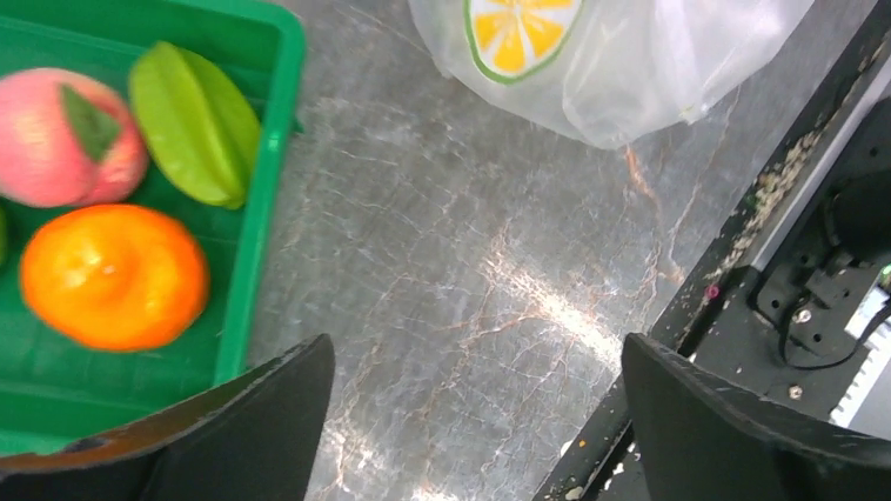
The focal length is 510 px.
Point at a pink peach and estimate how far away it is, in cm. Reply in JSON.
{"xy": [38, 167], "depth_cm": 23.9}
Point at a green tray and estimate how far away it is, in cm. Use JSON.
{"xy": [62, 391], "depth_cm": 29.5}
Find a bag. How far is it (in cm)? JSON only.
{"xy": [643, 46], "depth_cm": 19.1}
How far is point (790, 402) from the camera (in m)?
0.357
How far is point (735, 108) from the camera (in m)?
0.369
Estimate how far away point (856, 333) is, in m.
0.365
